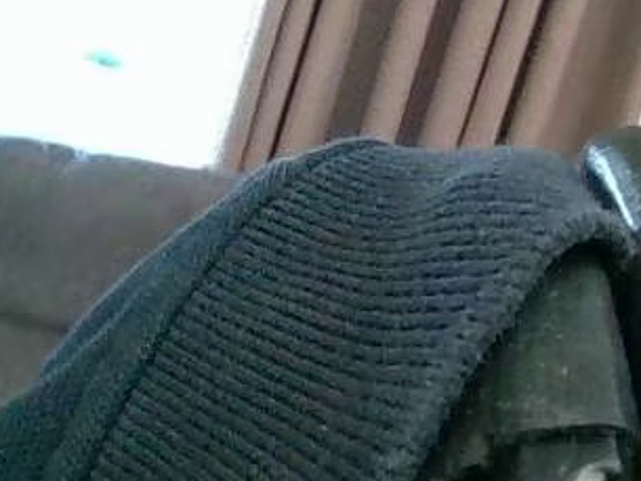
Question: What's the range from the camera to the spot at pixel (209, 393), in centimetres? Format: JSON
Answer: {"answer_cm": 7.6}

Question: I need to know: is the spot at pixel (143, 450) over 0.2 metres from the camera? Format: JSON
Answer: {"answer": false}

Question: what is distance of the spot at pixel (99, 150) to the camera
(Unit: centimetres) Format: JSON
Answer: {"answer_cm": 98.1}

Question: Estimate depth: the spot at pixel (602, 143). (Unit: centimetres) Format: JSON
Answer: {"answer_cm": 8.9}

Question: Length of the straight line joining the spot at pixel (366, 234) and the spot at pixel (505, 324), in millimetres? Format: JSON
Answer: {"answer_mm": 20}

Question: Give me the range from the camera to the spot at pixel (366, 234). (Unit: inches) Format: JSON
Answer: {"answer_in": 3.1}

